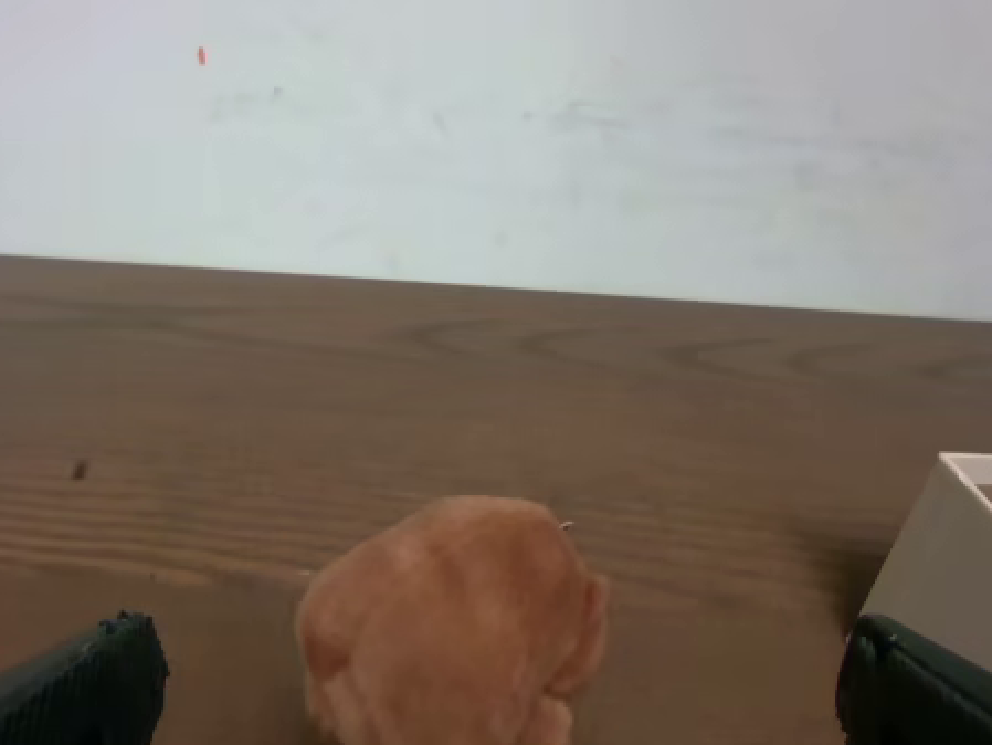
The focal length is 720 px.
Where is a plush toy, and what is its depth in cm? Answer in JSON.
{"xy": [449, 622], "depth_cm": 21.4}
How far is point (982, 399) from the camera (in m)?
0.506
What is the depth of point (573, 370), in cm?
49.9
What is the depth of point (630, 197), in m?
0.558
